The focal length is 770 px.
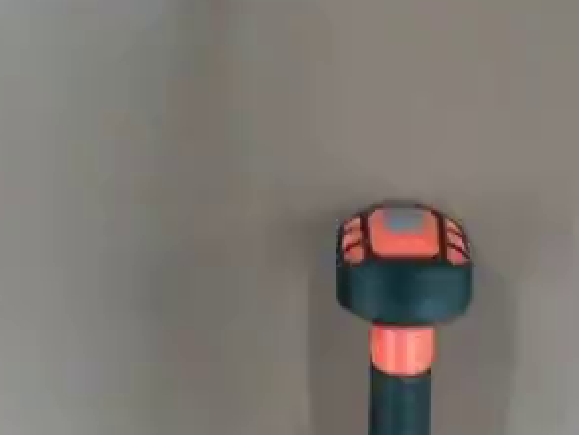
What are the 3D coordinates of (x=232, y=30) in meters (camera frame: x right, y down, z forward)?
(-0.035, -0.112, 0.478)

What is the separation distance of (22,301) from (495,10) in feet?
1.10

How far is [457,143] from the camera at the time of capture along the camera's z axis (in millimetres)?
456

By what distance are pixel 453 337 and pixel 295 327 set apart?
0.09 meters

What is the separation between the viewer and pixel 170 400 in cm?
46.3

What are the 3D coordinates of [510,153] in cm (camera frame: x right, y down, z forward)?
(12.9, -3.7, 45.2)

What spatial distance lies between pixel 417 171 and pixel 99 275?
0.673 ft

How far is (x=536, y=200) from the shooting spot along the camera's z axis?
1.468ft

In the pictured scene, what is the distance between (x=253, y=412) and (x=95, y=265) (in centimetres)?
13.4

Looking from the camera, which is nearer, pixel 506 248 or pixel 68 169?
pixel 506 248

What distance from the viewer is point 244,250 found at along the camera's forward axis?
1.530ft

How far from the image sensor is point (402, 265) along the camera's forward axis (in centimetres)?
36.7

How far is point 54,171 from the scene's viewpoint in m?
0.49

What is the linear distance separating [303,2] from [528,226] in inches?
7.42

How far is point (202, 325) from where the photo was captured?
0.47m

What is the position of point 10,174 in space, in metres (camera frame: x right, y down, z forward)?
(-0.177, -0.026, 0.491)

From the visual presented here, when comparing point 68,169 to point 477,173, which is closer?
point 477,173

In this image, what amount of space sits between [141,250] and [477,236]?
20.3 cm

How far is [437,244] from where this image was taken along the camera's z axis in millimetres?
383

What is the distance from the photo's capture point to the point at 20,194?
19.23 inches
